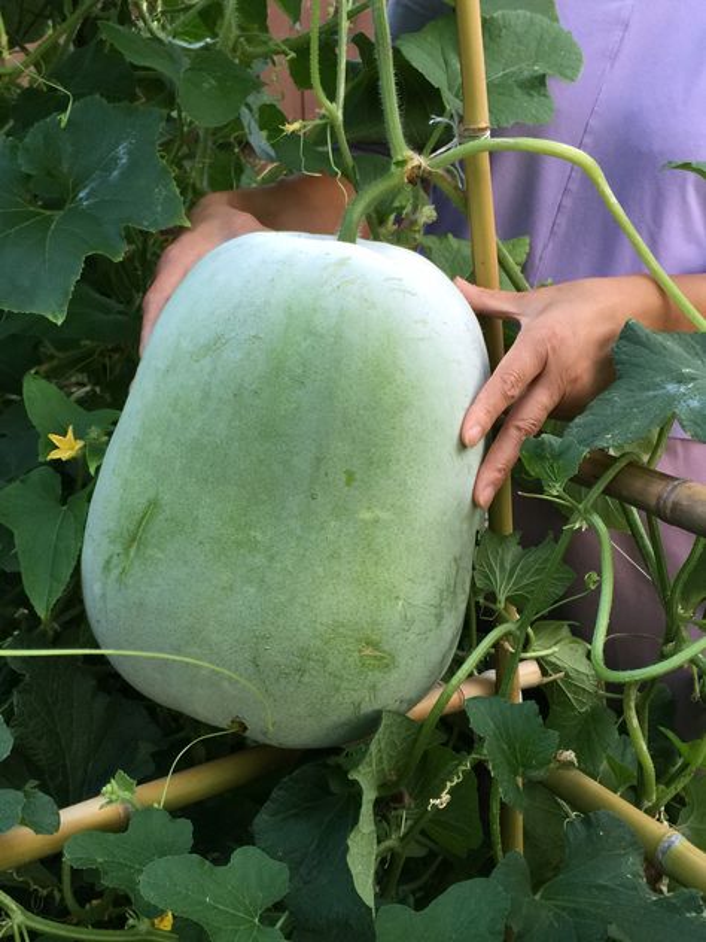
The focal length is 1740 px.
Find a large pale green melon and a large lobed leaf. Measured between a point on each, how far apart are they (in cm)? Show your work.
Large pale green melon: at (292, 488), depth ≈ 118.9 cm
Large lobed leaf: at (504, 63), depth ≈ 149.7 cm
Difference in the image plane ≈ 39.9 cm
Depth difference = 149.7 - 118.9 = 30.8 cm
Distance = sqrt(difference in the image plane^2 + depth difference^2) = sqrt(39.9^2 + 30.8^2) = 50.4 cm
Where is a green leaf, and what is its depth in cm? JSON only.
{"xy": [371, 786], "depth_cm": 120.8}
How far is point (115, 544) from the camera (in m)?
1.226
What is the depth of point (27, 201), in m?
1.464
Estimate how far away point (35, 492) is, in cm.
137.2
